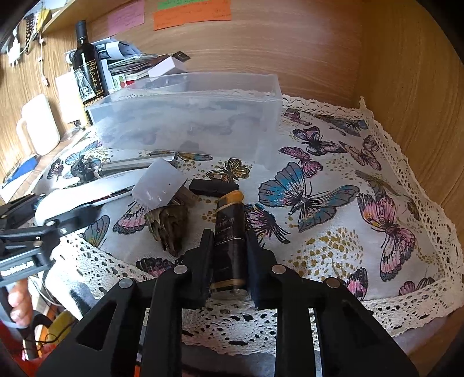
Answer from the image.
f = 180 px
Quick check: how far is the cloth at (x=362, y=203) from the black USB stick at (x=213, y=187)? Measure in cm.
about 13.5 cm

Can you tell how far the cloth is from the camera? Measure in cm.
about 12.2 cm

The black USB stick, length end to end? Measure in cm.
about 4.3 cm

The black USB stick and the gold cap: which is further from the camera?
the black USB stick

